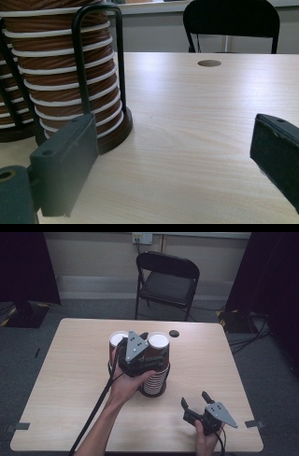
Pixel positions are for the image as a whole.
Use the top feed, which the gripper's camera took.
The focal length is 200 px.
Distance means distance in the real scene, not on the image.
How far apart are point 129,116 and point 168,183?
0.100 metres

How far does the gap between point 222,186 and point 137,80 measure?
264 mm

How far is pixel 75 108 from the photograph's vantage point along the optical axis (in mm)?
185

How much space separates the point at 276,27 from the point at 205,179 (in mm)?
887

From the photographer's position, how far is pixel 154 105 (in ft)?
0.952

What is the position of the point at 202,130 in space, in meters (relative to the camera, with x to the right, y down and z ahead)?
(0.060, 0.021, 0.227)

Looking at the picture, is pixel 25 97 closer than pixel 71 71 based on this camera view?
No

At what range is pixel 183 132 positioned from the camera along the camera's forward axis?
0.228 m

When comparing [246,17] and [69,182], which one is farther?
[246,17]

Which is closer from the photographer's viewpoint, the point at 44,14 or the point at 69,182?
the point at 69,182

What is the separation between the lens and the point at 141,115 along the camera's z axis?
269mm

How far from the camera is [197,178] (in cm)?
16.9

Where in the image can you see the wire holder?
[98,51]

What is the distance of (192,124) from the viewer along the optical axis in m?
0.239

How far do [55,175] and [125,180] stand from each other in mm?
113

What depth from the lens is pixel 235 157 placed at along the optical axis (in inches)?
7.33

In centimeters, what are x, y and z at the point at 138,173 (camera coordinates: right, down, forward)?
(-0.9, 5.4, 18.1)

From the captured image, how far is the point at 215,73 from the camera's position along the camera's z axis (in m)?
0.380
